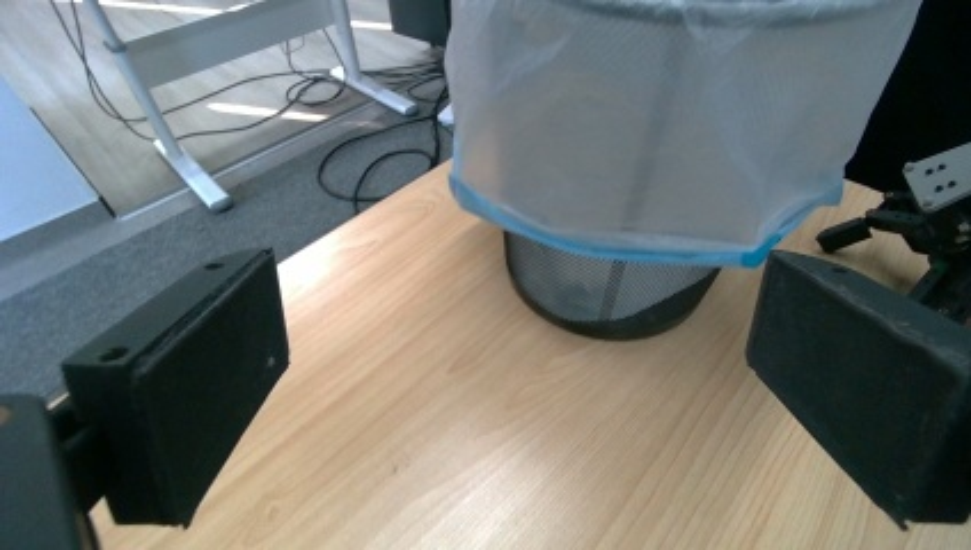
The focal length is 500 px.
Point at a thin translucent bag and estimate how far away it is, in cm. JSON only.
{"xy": [662, 115], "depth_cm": 23.9}
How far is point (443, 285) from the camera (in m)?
0.466
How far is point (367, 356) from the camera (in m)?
0.412
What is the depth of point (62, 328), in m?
1.237
